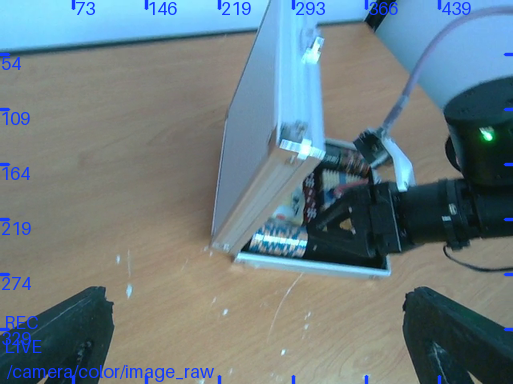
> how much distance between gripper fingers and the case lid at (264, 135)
14.0 centimeters
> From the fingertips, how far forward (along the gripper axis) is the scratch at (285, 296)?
22.6 centimeters
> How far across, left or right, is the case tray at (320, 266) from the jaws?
7.8 centimeters to the right
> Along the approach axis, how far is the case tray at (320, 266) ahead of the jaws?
24.2 centimeters
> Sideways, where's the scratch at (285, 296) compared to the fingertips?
3.5 centimeters to the right
